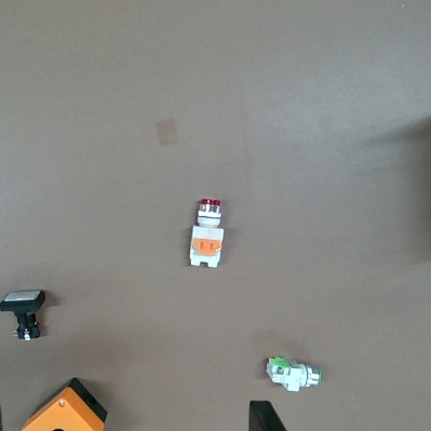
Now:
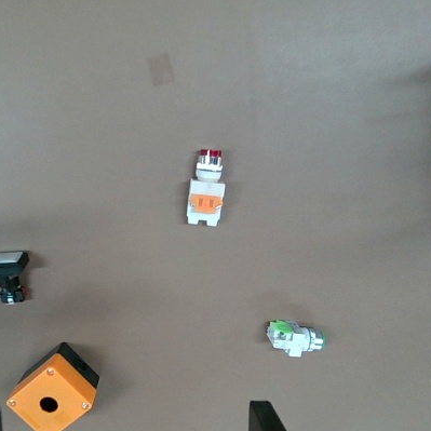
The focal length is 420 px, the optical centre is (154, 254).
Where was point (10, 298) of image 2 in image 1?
[26, 334]
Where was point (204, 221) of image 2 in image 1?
[205, 263]
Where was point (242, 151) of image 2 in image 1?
[238, 201]
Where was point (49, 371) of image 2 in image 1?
[60, 402]
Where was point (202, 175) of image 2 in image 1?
[203, 221]
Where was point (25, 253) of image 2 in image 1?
[42, 292]
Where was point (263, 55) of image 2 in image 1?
[254, 120]
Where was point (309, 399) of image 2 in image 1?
out of view
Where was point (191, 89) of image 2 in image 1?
[193, 148]
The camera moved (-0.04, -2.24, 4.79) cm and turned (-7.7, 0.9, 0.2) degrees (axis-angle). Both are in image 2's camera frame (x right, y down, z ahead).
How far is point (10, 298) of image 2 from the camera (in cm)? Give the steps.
Same point in image 1: (26, 334)
Lens distortion: small
Corrected for the turn = (26, 334) rotated by (7.7, -0.9, -0.2) degrees = (21, 277)
Parallax in y = 277 - 298 = -21 px
Pixels from centre = 277 - 254 = 23 px
Depth = (focal length * move down - pixels from centre * move ahead) / parallax = (420 * (-2.24) - 23 * 4.79) / (-21) = (-940.8 - 110.17) / (-21) = -1050.97 / (-21) = 50.0 cm
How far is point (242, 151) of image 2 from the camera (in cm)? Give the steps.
Same point in image 1: (238, 201)
Lens distortion: small
Corrected for the turn = (238, 201) rotated by (7.7, -0.9, -0.2) degrees = (233, 142)
Parallax in x = 233 - 242 = -9 px, too small to triangulate
Depth by eye ~ 46.6 cm
